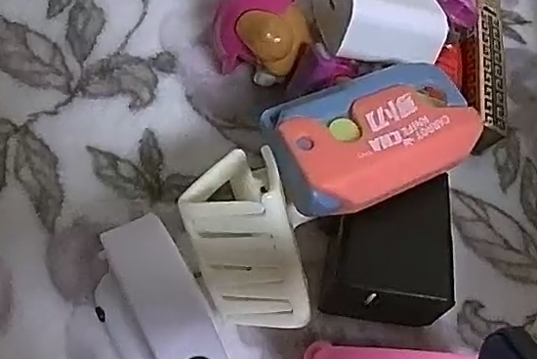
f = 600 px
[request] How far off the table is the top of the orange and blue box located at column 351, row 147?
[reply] about 4.8 cm
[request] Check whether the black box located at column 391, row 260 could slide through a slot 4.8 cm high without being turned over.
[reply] yes
